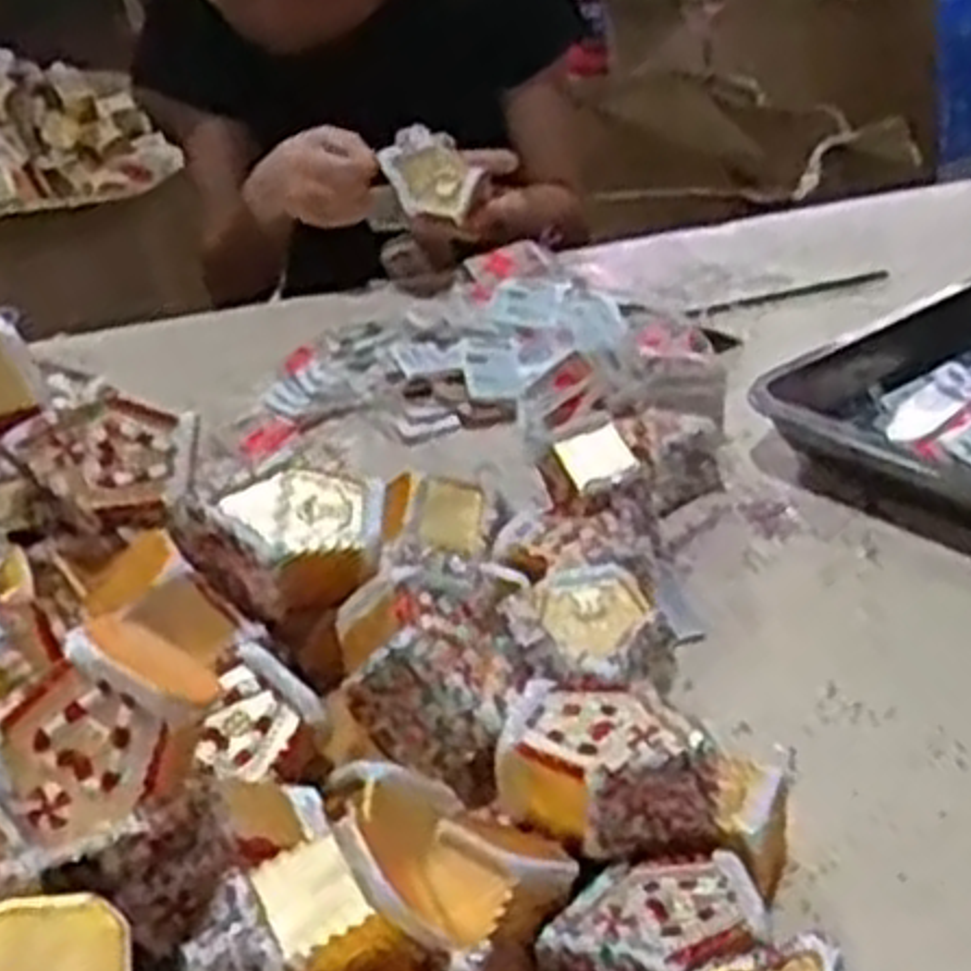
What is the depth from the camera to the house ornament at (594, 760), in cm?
56.5
